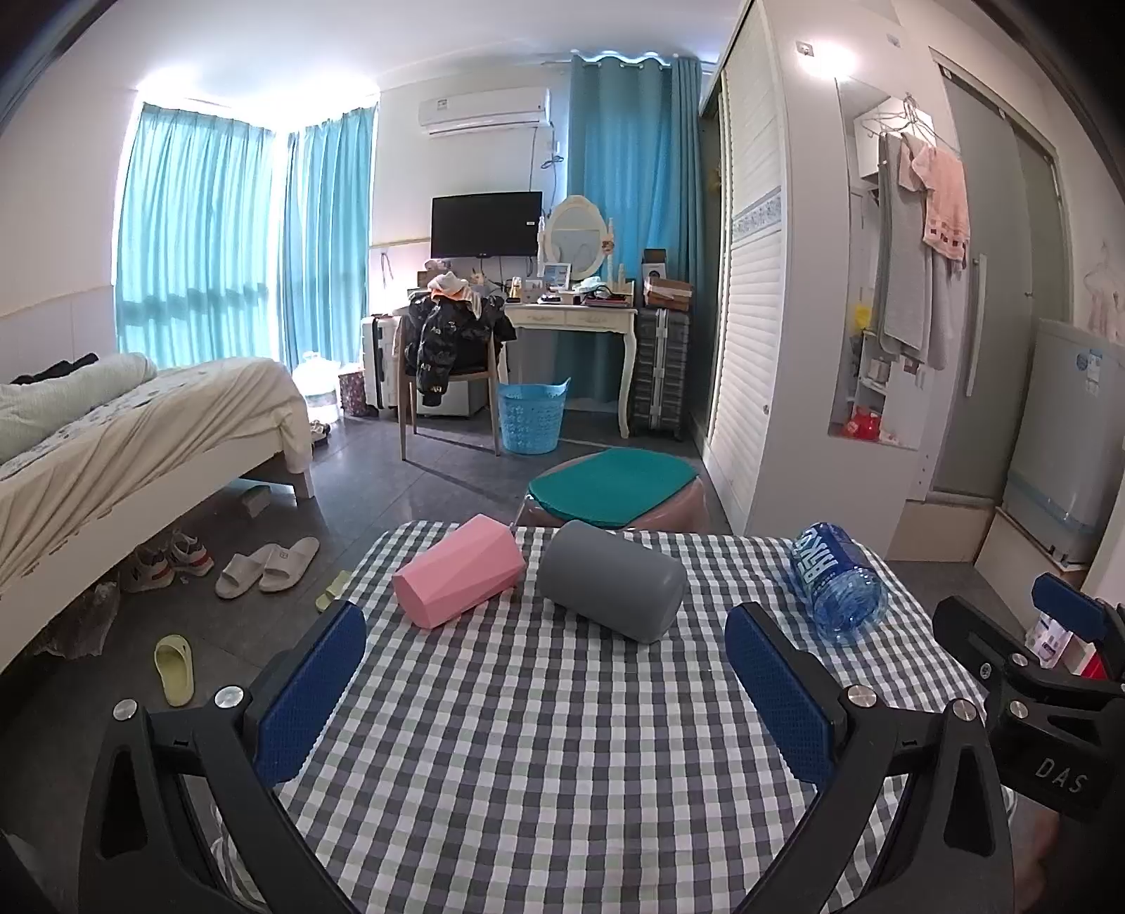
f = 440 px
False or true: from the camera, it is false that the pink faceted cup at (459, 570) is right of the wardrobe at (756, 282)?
True
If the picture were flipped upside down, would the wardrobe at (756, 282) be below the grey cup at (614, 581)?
Yes
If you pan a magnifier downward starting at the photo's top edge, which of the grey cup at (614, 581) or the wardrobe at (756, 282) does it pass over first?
The wardrobe
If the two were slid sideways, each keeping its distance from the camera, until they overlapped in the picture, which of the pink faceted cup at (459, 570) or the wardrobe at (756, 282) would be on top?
The pink faceted cup
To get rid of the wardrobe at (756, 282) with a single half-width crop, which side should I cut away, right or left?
Right
